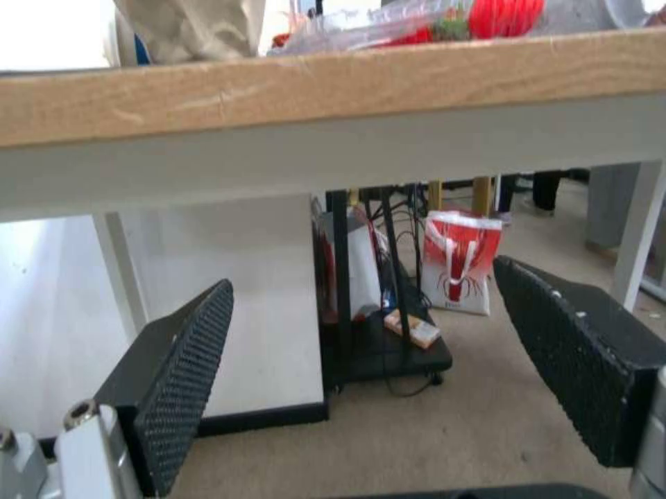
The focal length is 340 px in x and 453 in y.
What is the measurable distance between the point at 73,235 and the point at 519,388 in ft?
4.30

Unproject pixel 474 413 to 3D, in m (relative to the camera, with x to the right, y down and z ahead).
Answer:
(0.418, 0.355, 1.026)

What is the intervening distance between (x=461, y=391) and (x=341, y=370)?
1.284 ft

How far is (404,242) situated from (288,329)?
3.981ft

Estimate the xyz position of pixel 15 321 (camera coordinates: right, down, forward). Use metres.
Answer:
(-0.819, 0.122, 0.853)

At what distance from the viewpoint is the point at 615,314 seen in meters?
0.08

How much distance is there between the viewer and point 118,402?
7.3cm

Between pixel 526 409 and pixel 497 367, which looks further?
pixel 497 367

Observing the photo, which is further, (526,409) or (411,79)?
(526,409)

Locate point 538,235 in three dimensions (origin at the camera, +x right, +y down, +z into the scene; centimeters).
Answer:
(125.6, -10.2, 209.7)

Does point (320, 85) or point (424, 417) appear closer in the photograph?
point (320, 85)

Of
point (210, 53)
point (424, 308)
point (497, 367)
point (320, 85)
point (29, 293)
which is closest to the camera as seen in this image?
point (320, 85)

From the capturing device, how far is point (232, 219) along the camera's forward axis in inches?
32.93

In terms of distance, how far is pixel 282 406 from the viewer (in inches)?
39.88

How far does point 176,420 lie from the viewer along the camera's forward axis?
85 millimetres

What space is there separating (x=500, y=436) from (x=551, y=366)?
3.324ft

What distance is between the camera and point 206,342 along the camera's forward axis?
10.2 cm

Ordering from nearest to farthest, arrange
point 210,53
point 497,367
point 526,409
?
point 210,53 < point 526,409 < point 497,367

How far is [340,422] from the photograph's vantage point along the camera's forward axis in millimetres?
1025

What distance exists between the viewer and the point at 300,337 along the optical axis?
0.95 meters

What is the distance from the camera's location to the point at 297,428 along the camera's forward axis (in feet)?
3.33

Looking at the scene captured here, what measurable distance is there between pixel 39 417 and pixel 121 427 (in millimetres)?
1212

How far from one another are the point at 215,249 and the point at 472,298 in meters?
1.05
